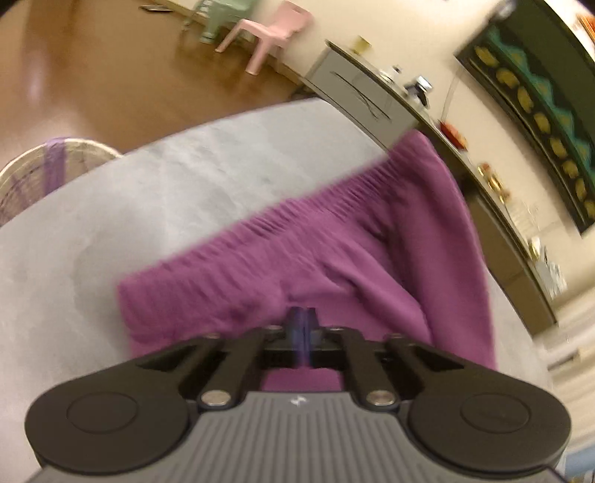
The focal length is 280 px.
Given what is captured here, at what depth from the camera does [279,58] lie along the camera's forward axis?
1562 millimetres

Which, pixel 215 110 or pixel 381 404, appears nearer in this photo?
pixel 381 404

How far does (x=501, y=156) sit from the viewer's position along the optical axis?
1335mm

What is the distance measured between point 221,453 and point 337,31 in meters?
1.985

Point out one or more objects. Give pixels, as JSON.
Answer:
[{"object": "woven basket", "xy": [44, 175]}, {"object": "purple garment", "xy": [334, 253]}]

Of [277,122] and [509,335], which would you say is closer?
[277,122]

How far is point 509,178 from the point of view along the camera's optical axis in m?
1.375

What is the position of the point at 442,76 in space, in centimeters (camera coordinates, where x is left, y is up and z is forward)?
(-85.0, 106.1, 125.3)

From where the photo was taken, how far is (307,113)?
1.303ft

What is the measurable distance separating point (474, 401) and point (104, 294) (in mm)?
179

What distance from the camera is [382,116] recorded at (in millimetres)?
1291

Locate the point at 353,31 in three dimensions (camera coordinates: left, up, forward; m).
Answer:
(-0.332, 1.405, 1.311)

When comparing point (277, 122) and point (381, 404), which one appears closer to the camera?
point (381, 404)

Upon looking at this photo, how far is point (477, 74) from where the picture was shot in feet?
3.561

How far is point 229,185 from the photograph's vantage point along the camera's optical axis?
230 millimetres

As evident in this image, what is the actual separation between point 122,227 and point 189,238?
49mm

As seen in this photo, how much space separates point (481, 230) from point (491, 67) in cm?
97.4

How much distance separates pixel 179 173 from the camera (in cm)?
20.7
